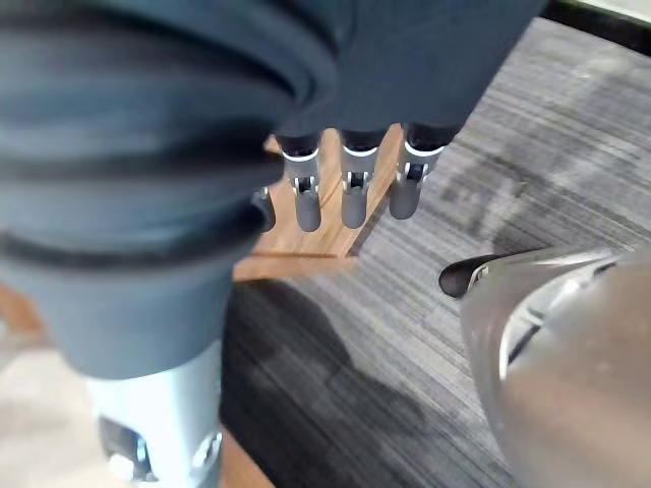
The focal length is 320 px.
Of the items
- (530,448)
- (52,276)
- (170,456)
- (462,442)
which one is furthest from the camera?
(462,442)

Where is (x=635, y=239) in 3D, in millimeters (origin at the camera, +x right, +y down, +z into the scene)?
(516, -32, 506)

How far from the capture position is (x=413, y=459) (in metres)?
0.567

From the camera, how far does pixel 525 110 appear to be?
0.577 metres

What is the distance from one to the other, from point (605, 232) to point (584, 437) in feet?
1.801

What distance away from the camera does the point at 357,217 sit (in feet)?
0.651

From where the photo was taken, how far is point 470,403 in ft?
1.790

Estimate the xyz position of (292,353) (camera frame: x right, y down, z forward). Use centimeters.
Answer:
(-3.7, 19.3, 66.1)

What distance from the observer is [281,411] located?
0.656m

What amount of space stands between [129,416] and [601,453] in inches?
6.70

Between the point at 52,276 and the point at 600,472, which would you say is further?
the point at 600,472

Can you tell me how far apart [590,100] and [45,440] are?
0.858 meters

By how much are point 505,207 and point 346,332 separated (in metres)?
0.369

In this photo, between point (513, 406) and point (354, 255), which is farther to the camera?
point (354, 255)

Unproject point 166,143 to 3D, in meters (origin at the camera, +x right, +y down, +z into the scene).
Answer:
(-0.020, -0.016, 0.046)

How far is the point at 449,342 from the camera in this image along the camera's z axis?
0.571m

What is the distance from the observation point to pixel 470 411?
544mm

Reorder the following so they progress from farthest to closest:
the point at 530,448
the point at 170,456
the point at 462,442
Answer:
the point at 462,442 > the point at 530,448 > the point at 170,456

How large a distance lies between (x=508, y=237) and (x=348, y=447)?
0.483m

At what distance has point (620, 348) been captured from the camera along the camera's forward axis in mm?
140

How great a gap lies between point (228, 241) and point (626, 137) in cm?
72.3

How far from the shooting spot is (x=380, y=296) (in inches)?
24.43

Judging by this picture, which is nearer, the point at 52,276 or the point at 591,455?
the point at 52,276
